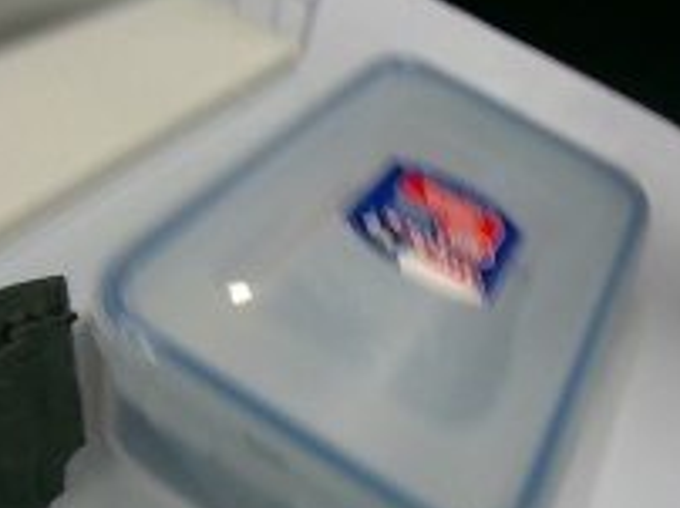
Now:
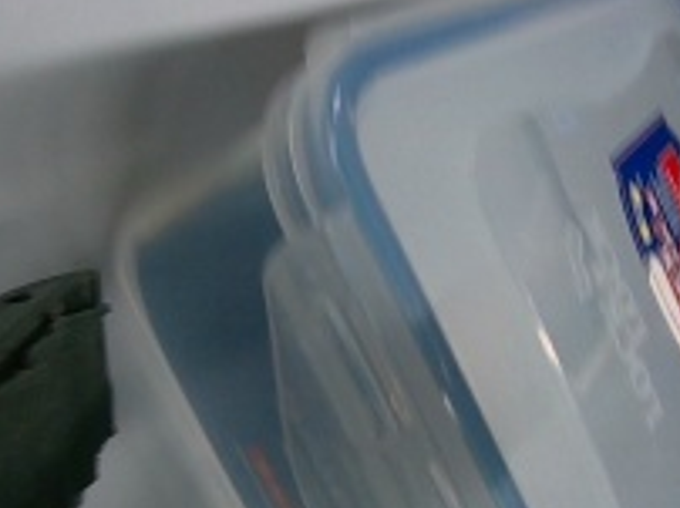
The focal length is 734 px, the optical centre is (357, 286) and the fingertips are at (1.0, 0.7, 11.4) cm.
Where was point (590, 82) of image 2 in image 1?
[320, 177]
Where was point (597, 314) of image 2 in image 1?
[357, 320]
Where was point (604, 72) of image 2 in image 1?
[332, 163]
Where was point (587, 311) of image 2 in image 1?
[348, 322]
